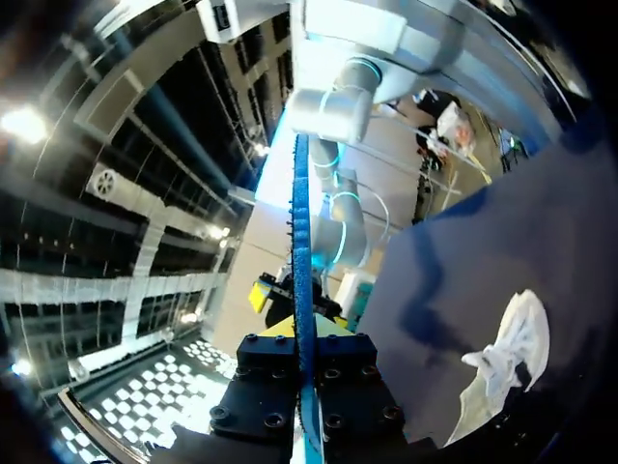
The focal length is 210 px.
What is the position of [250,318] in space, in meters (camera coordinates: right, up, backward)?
(-0.684, -0.989, -2.273)

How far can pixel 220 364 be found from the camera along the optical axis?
542.4 cm

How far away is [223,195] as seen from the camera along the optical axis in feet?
18.927

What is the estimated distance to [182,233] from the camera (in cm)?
468.6

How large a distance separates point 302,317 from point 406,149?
9.582ft

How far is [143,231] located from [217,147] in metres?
2.822

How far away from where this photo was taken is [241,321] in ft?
7.466

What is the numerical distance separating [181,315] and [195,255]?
2225mm

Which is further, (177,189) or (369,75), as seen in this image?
(177,189)

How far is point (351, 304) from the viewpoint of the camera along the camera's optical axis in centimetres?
180.4

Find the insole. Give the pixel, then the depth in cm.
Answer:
(300,222), 8.5 cm

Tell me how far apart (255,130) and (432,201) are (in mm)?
5407

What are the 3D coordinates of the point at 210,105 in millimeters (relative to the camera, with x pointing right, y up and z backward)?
(-2251, 3066, -3680)

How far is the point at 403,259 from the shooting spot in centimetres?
80.4

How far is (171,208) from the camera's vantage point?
3861 millimetres

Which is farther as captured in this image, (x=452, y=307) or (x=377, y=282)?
(x=377, y=282)

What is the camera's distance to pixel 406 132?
7.805ft

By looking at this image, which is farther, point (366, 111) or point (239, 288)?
point (239, 288)
